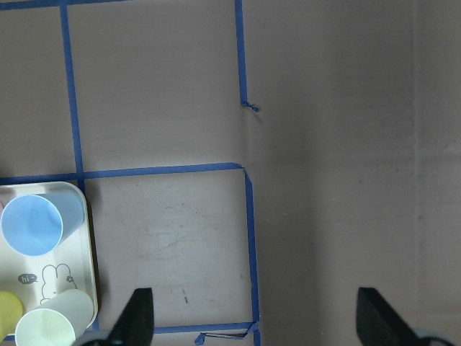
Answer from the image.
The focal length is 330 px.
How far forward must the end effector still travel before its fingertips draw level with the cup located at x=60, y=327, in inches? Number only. 11.2
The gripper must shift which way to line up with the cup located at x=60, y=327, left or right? left
